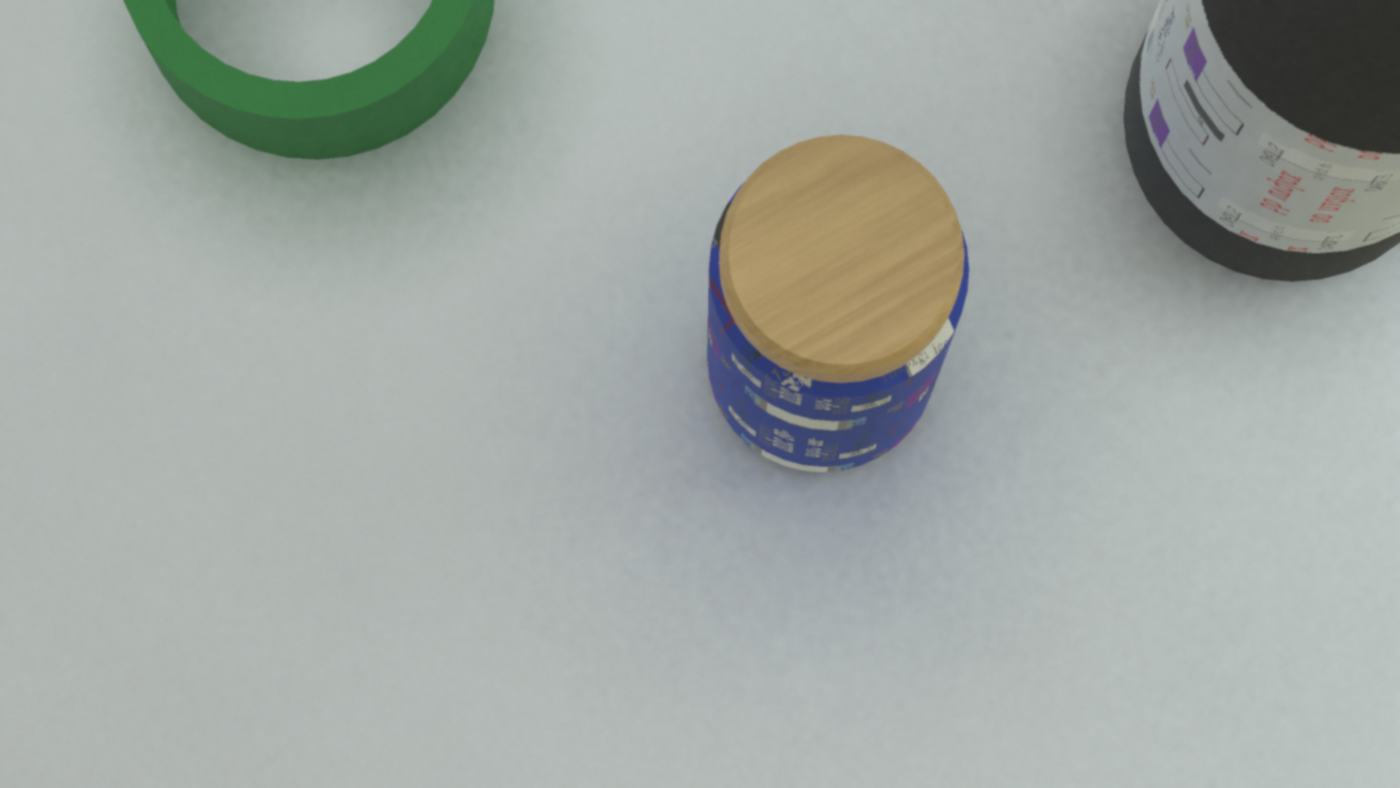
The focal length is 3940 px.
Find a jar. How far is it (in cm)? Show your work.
Pixel: (833, 301)
Edge pixels: (708, 301), (963, 305)
Apparent span = sqrt((963 - 708)**2 + (305 - 301)**2) = 255 px
Actual span ~ 5.9 cm
Depth = focal length * actual span / apparent span = 3940 * 5.9 / 255 = 91.2 cm
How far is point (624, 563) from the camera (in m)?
1.03
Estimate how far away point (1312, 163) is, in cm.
90.8
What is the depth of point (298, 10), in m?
1.05
